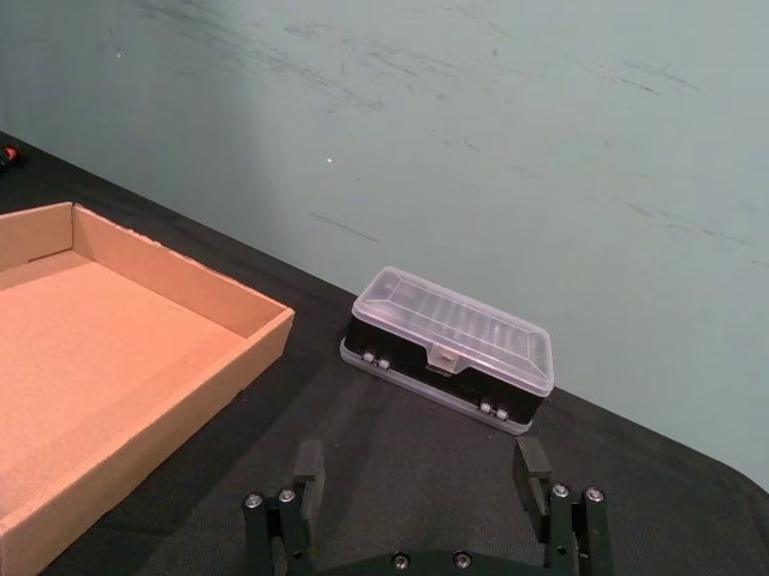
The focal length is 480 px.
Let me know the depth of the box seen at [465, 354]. 334 millimeters
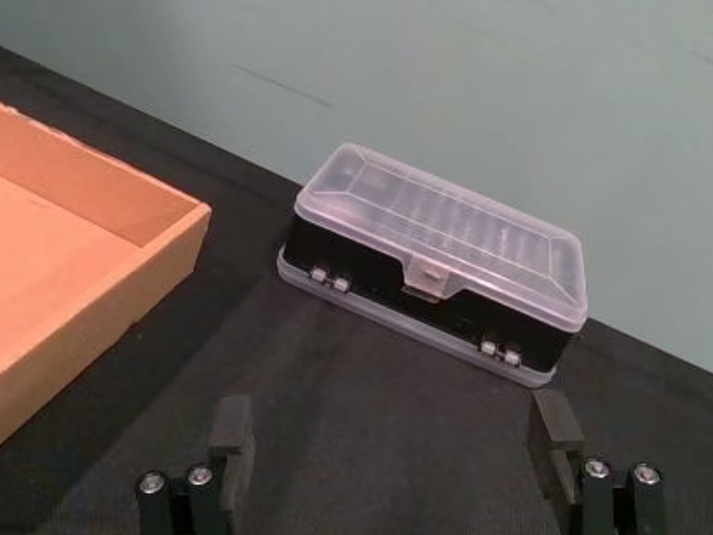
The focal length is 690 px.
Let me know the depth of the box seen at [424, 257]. 336 millimeters
